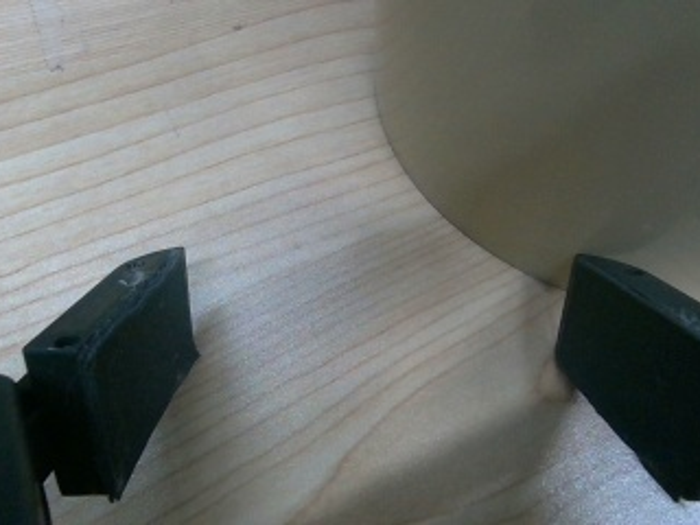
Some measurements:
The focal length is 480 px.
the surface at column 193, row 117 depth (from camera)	5.2 in
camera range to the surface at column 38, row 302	4.1 in
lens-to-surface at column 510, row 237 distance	4.2 in
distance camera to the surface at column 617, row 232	3.5 in
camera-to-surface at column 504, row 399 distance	3.9 in
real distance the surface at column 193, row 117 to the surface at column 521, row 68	3.5 in
